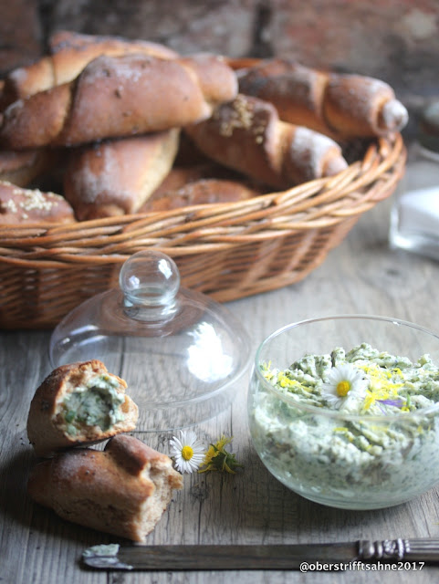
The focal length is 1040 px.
Question: What is the true length of the halved bread roll at pixel (108, 486), not its size in pixels (mm)?
Answer: It's about 72 mm long.

Question: the halved bread roll at pixel (108, 486) broader than 20 mm
Answer: Yes

Question: Which one is farther, camera-wise: the crusty bread roll at pixel (325, 99) or the green herb butter at pixel (93, 404)?
Answer: That's the crusty bread roll.

Question: If you measured straight from the crusty bread roll at pixel (325, 99) to the glass dome lid at pixel (159, 344) with a ruler, what would you get (mm)?
Answer: roughly 268 mm

Question: At what distance from the camera does the halved bread roll at pixel (108, 486) appear (mm)?
Answer: It's 490 mm away.

Question: Could you estimate how far the bread roll half with green spread is from the camera (mm)?
Answer: About 509 mm from the camera.

Question: Determine the physical width of the green herb butter at pixel (93, 404). Measure in mm.
Answer: Something like 31 mm.

Question: Planning a pinch grasp on the glass dome lid: how wide is it (mm)?
Answer: That'd be about 102 mm.

